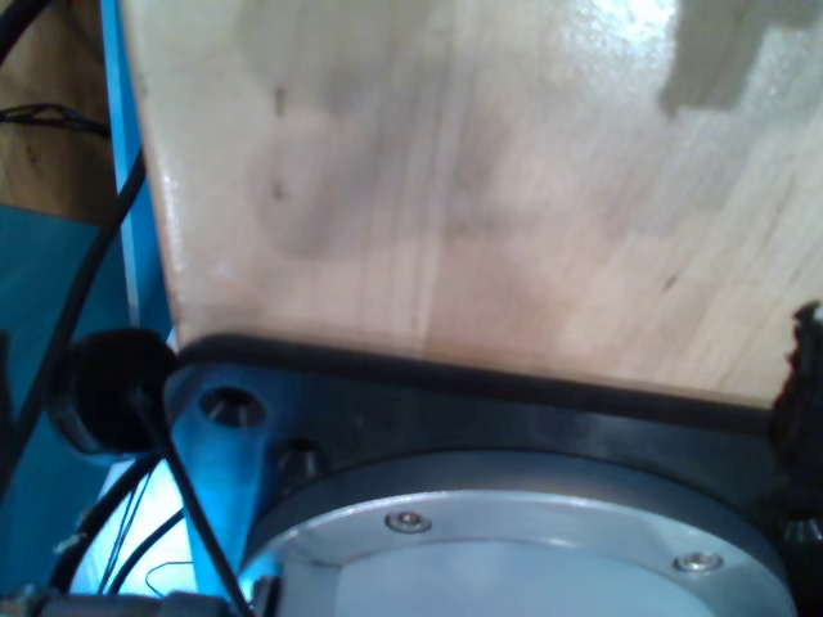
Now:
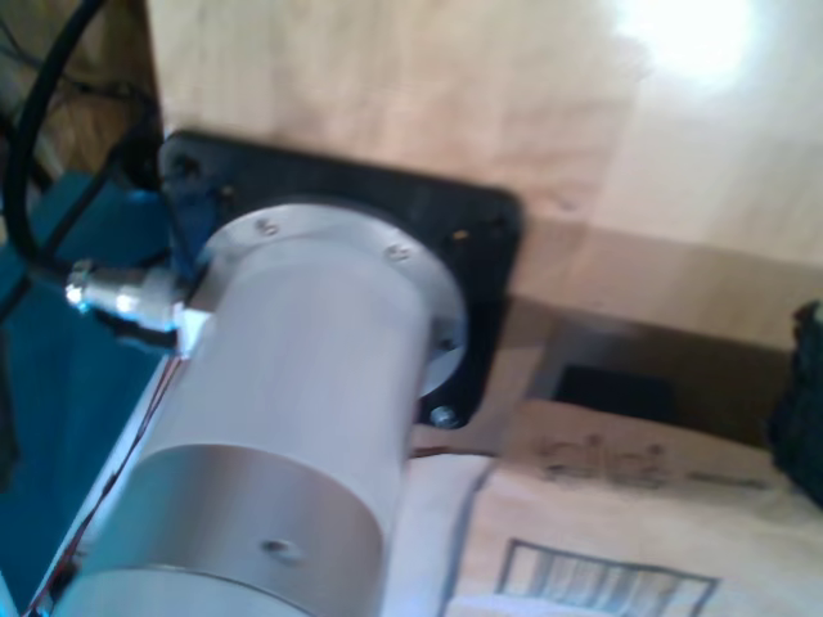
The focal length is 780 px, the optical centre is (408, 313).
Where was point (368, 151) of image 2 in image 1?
[644, 368]
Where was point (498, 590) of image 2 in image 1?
out of view
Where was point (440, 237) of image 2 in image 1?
[765, 520]
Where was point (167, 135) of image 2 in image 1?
[184, 343]
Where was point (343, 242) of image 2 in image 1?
[565, 538]
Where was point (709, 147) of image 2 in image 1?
out of view
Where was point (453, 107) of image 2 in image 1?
out of view
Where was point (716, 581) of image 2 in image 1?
out of view
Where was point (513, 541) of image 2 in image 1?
out of view
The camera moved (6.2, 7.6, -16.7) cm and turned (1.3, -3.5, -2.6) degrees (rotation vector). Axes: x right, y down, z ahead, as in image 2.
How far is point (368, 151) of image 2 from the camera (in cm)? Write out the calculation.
Same point in image 1: (644, 368)
Lens distortion: small
With the camera's turn undone = (644, 368) rotated by (-1.3, 3.5, 2.6) degrees = (694, 399)
Disparity in x = 694 - 368 = 326 px
Pixels from centre = 694 - 408 = 286 px
Depth = (focal length * move right - pixels from centre * move ahead) / disparity = (780 * 6.2 - 286 * (-16.7)) / 326 = (4836 - (-4776.2)) / 326 = 9612.2 / 326 = 29.5 cm
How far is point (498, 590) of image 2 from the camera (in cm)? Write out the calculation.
Same point in image 1: out of view, so can't triangulate
Depth ≈ 31.3 cm
